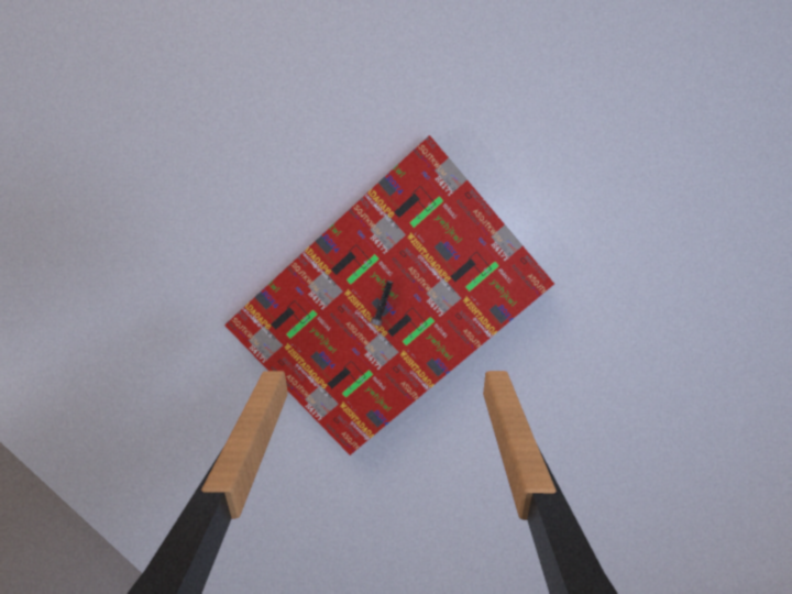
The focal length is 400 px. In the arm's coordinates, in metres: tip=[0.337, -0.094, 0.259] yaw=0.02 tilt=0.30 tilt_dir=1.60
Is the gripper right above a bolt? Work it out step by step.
Bolt: pixel (382, 304)
Spot straight below the gripper: (394, 296)
Error right in the image ≈ -0.009 m
Error up in the image ≈ -0.005 m
Image right, in the arm's axes = (cos(yaw), sin(yaw)) = (cos(0.02), sin(0.02)) = (1.000, 0.020)
Image up, in the arm's axes = (-sin(yaw), cos(yaw)) = (-0.020, 1.000)
Move = error right × image right + error up × image up = -0.009 × (1.000, 0.020) + (-0.005) × (-0.020, 1.000) = (-0.009, -0.005) m
Target = tip + move = (0.337, -0.094) + (-0.009, -0.005) = (0.328, -0.099) m
Length of the move = √((-0.009)² + (-0.005)²) = 0.010 m
Lined up (within 0.02 m)? 0.010 < 0.02, so yes
